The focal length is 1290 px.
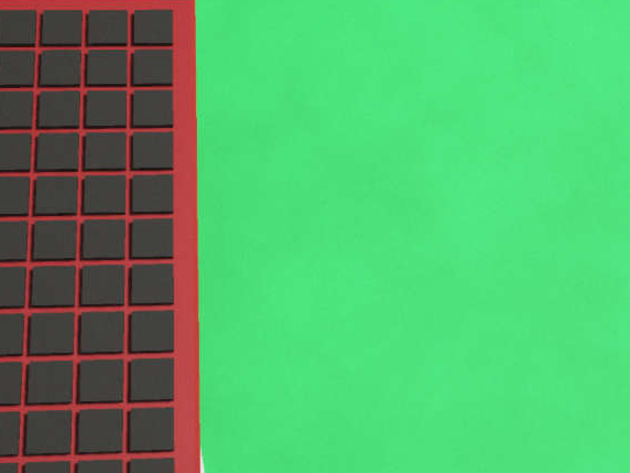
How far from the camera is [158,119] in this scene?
1.720ft

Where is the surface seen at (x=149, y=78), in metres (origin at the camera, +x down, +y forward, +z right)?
(-0.065, 0.531, -0.069)

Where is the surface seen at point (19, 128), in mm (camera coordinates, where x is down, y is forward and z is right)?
(-44, 521, -120)

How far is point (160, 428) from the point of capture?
47.9cm

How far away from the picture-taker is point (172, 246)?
1.657ft

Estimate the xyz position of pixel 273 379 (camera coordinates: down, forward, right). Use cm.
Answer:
(5.6, 50.6, -1.6)

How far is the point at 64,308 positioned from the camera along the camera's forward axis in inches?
19.55

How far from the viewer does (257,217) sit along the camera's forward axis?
1.739 feet

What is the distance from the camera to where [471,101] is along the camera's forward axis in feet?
1.823

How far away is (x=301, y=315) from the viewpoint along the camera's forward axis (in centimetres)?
51.6

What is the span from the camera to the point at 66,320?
0.492 m

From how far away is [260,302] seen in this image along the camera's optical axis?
0.517m
